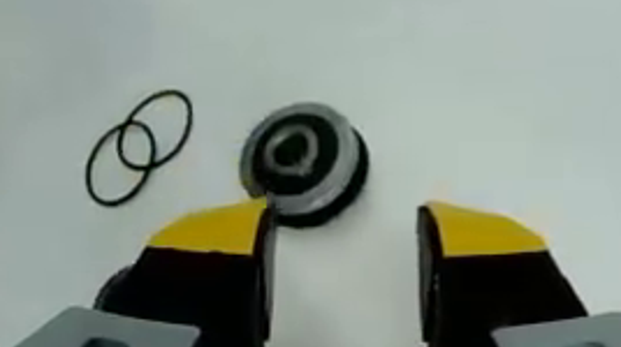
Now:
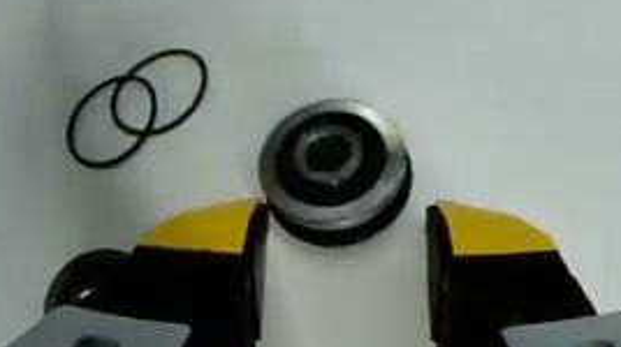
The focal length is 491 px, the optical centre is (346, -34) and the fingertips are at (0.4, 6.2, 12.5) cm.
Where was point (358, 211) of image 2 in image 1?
[322, 193]
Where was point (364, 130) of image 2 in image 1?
[319, 125]
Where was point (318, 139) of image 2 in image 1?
[283, 140]
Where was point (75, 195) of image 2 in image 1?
[101, 233]
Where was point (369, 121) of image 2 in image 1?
[322, 117]
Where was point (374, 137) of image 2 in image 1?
[327, 129]
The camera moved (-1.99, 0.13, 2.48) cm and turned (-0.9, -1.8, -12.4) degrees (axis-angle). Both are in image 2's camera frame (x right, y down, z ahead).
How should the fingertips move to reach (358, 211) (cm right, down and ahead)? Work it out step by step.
In image 1: (322, 193)
Lens distortion: too large to triangulate
Estimated depth ≈ 11.5 cm
Right of the camera ≈ 0.3 cm
Down from the camera ≈ 6.3 cm
Offset = (right, down, depth) - fingertips = (0.3, 6.3, 11.5) - (0.4, 6.2, 12.5) = (-0.1, 0.1, -1.0) cm
Between the fingers? yes
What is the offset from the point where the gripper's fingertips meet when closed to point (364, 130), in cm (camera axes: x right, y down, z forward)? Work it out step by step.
In image 1: (319, 125)
Lens distortion: small
With the camera's turn undone = (319, 125) rotated by (0.9, 1.8, 12.4) degrees = (302, 108)
Disparity in x = 302 - 364 = -62 px
Pixels from centre = 302 - 346 = -44 px
Depth = (focal length · move right - pixels from centre · move ahead) / disparity = (491 · (-1.99) - (-44) · 2.48) / (-62) = (-977.09 - (-109.12)) / (-62) = -867.97 / (-62) = 14.0 cm
Right of the camera ≈ 0.6 cm
Down from the camera ≈ 4.9 cm
Offset = (right, down, depth) - fingertips = (0.6, 4.9, 14.0) - (0.4, 6.2, 12.5) = (0.2, -1.3, 1.5) cm
Between the fingers? maybe
